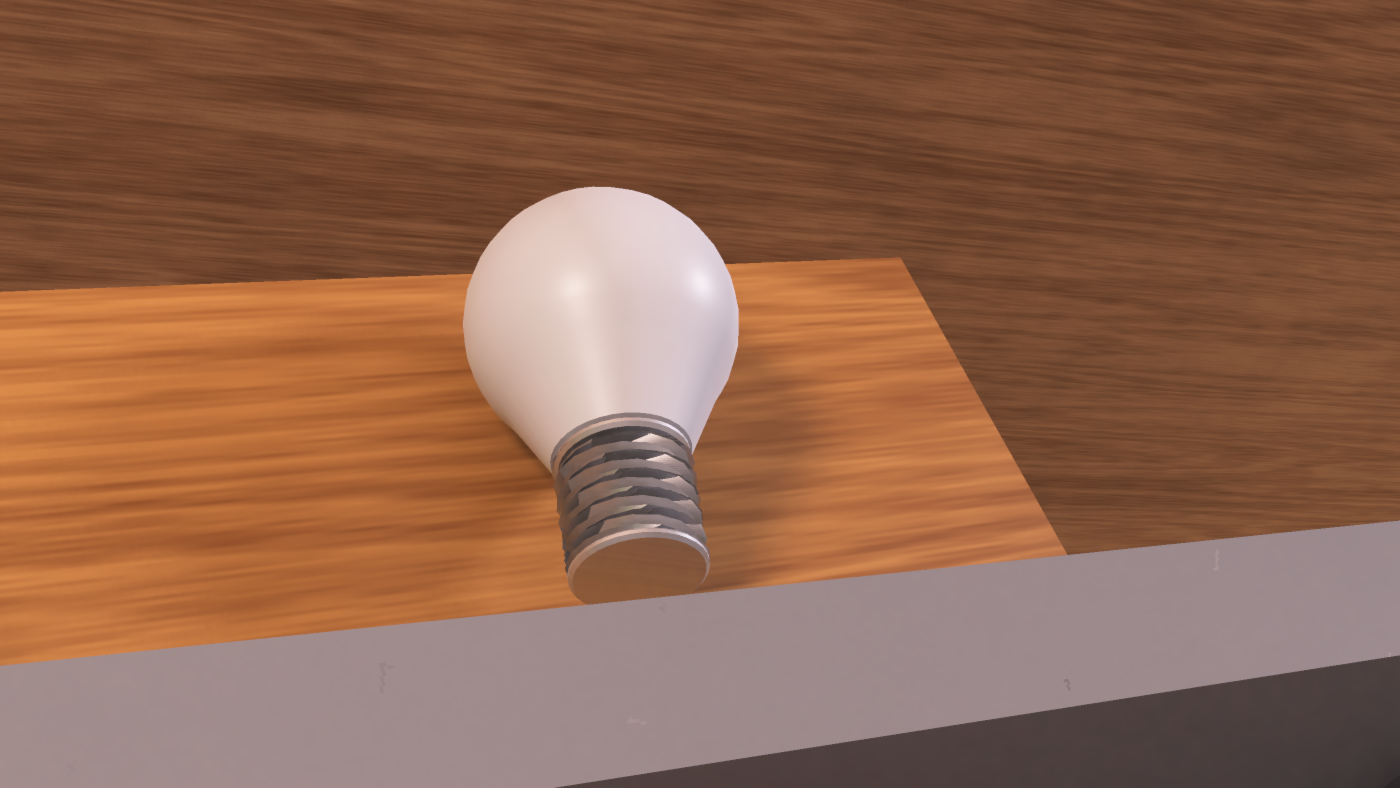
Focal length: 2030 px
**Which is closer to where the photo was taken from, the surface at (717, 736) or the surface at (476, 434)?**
the surface at (717, 736)

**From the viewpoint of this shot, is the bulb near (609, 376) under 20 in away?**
yes

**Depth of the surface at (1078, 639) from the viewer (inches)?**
roughly 6.7 in

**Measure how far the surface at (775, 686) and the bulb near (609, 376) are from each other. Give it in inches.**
roughly 3.4 in

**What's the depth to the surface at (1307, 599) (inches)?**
roughly 7.3 in

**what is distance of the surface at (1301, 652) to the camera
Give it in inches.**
roughly 7.1 in

